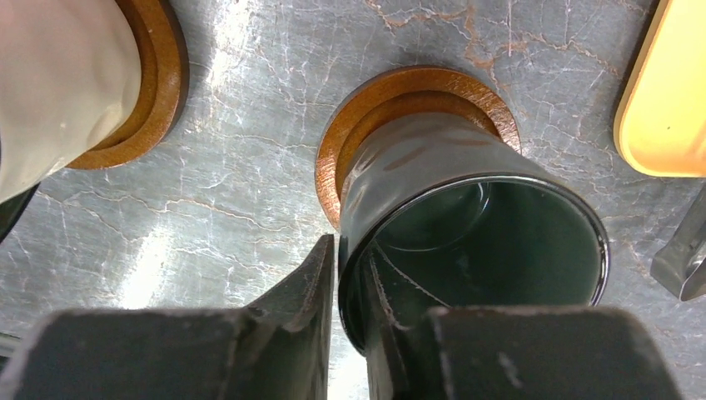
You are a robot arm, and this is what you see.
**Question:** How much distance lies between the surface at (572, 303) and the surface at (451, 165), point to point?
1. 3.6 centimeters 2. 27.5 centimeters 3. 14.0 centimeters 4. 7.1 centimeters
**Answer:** 4

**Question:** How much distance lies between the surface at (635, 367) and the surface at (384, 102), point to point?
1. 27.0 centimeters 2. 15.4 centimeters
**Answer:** 2

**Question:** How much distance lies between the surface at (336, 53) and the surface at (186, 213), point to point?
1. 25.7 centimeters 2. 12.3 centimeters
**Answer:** 2

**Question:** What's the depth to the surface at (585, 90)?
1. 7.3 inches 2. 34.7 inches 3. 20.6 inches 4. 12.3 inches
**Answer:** 1

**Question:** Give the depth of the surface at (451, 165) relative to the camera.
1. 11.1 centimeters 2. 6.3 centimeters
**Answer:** 1

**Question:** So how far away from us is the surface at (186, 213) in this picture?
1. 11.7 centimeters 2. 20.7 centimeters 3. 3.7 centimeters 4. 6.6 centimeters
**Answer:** 2

